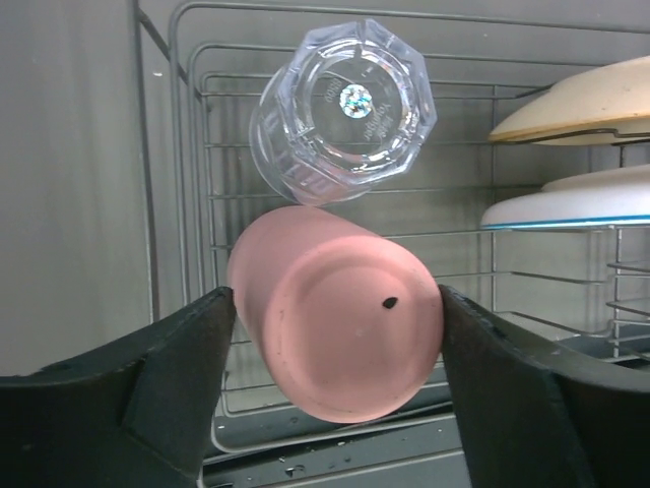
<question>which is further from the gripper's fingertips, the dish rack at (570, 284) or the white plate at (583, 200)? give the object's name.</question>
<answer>the dish rack</answer>
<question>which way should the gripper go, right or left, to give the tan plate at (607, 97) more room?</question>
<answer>left</answer>
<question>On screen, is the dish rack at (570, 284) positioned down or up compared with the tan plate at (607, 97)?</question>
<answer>down</answer>
